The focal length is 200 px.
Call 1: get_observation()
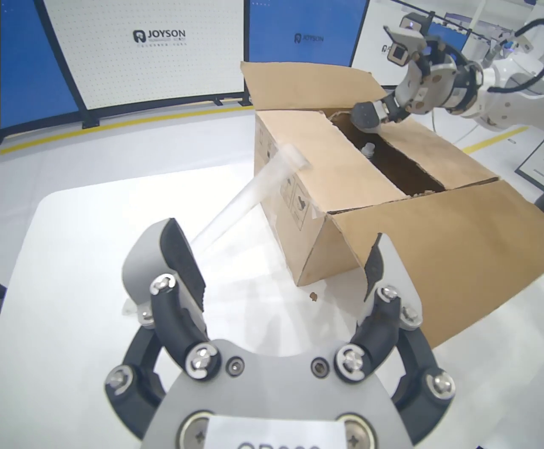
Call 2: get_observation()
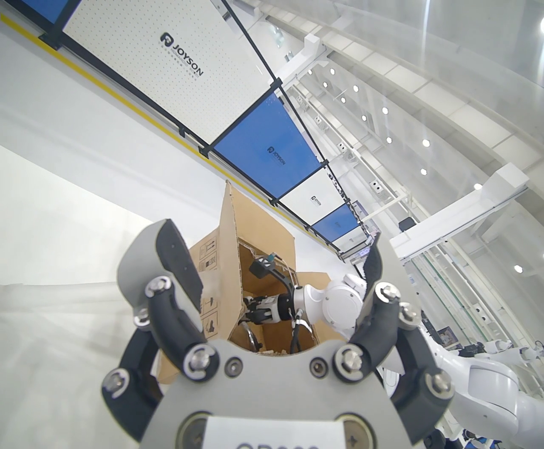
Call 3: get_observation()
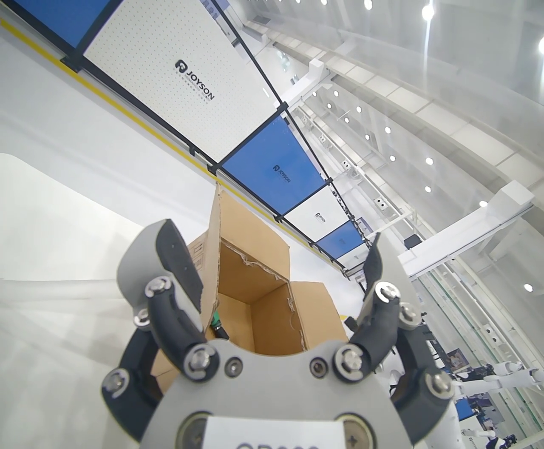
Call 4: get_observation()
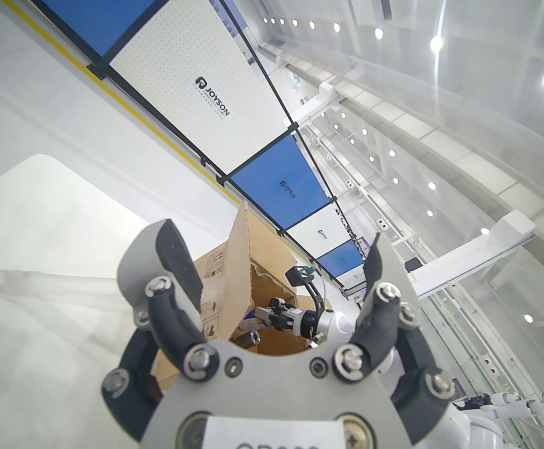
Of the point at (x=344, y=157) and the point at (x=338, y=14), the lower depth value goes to the point at (x=338, y=14).
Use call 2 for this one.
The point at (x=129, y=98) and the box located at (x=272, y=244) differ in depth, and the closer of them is the box located at (x=272, y=244).
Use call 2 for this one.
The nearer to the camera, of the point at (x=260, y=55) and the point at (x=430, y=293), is the point at (x=260, y=55).
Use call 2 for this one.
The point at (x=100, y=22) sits 4 feet from the camera.
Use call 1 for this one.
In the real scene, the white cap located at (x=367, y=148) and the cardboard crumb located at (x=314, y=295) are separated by 1 foot, point to point.
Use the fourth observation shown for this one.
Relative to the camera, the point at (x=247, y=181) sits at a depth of 9 feet.
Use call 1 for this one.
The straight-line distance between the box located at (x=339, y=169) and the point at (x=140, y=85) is 7 feet.
